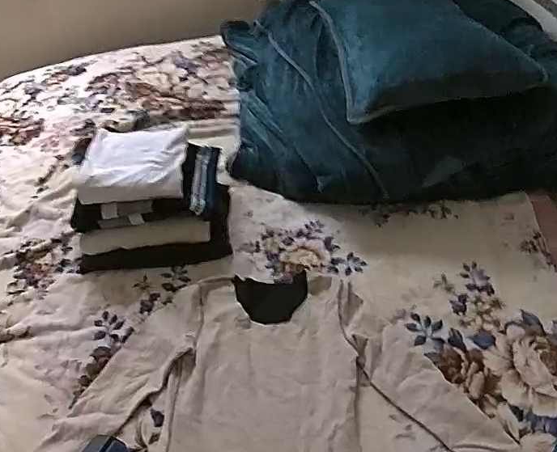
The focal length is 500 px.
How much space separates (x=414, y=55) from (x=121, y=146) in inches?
25.04

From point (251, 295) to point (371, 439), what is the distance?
0.35 meters

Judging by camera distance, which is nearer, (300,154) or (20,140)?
(300,154)

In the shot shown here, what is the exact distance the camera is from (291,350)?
834 mm

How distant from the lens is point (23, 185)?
4.061 ft

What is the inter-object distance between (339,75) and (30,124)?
101.6cm

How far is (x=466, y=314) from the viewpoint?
85.0 centimetres

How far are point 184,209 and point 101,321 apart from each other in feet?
0.90

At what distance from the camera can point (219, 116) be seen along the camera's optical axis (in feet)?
4.43

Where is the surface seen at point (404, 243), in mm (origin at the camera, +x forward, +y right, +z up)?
(985, 252, -34)

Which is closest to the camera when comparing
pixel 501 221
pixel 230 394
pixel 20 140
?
pixel 230 394

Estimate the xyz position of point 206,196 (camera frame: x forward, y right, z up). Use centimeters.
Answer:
(102.1, -14.7, 6.3)

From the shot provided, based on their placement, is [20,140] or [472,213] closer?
[472,213]

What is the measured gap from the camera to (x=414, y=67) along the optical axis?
96.1 cm

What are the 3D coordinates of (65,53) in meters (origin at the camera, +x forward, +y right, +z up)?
(1.954, -0.936, 0.763)

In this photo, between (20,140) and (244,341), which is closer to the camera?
(244,341)

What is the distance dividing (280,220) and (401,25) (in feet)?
1.80

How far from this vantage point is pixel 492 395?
0.73 meters

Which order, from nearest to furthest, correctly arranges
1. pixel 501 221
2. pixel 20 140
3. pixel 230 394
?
pixel 230 394 → pixel 501 221 → pixel 20 140

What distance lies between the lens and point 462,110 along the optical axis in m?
1.01

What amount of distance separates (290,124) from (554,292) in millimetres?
683

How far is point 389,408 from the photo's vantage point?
73.9 centimetres

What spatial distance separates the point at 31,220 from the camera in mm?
1137
